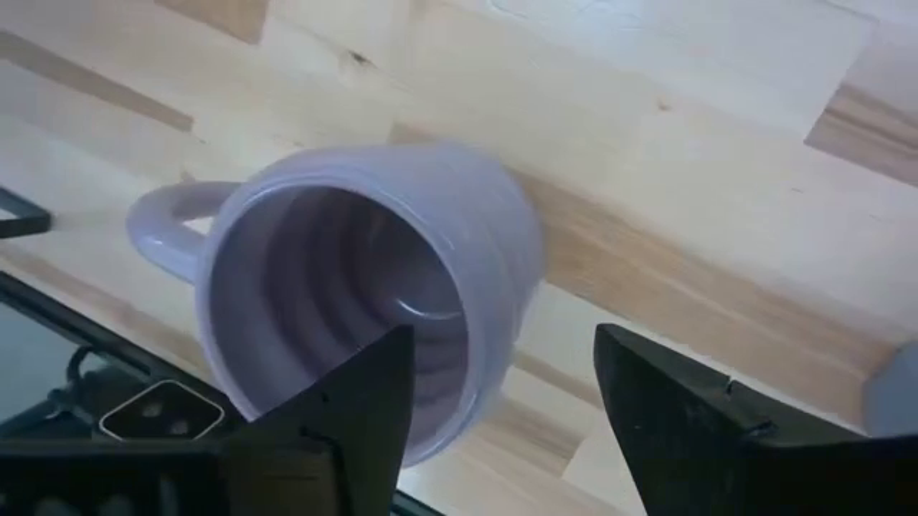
From the camera's view, would pushing the mug at pixel 370,238 on its right side make it slide toward the handle at pixel 167,242?
=> yes
Sorting detections by x ascending, would the handle at pixel 167,242 come before or after an object sitting exactly at the image centre?
=> before
